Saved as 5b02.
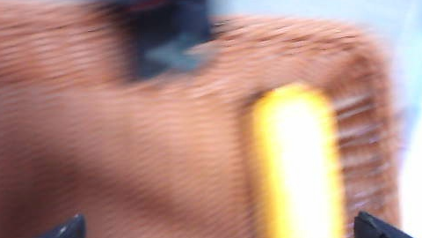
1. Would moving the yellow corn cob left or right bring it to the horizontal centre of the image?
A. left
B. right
A
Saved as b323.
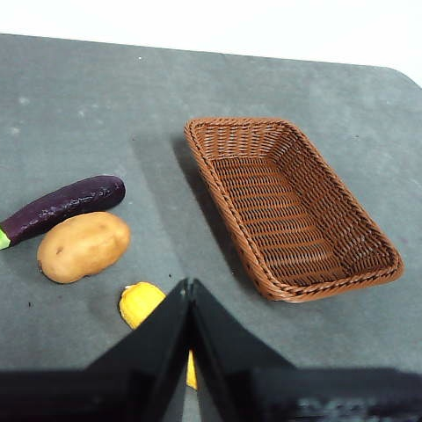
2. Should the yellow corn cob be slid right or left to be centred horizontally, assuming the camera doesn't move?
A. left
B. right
B
